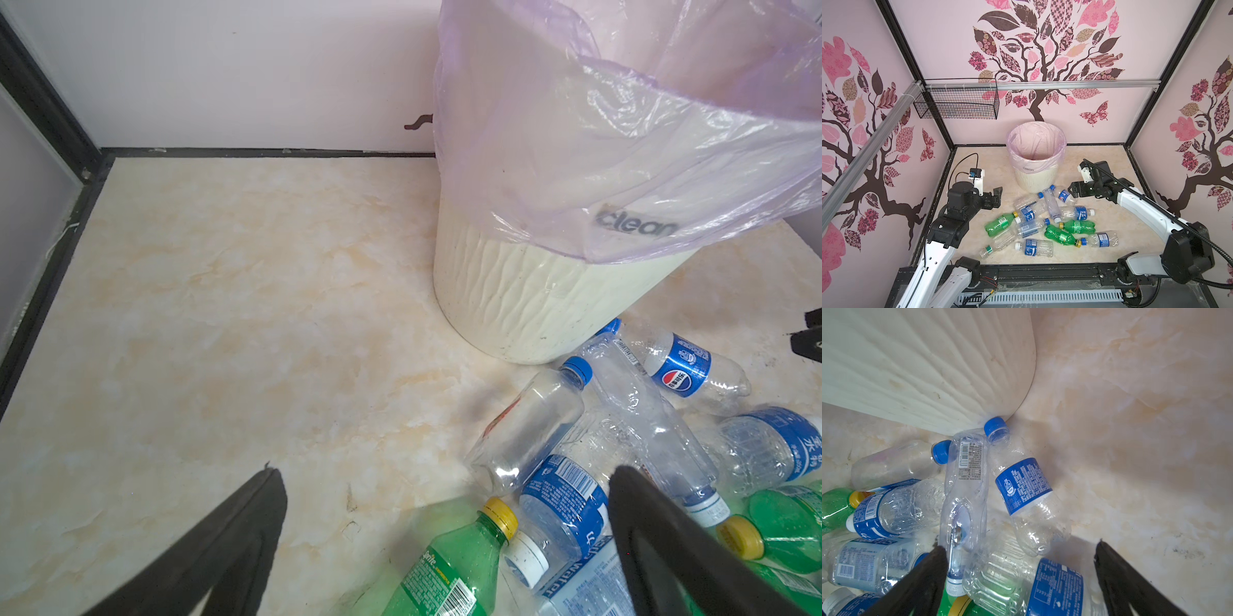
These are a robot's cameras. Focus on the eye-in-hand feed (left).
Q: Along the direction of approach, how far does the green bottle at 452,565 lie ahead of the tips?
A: 7.8 cm
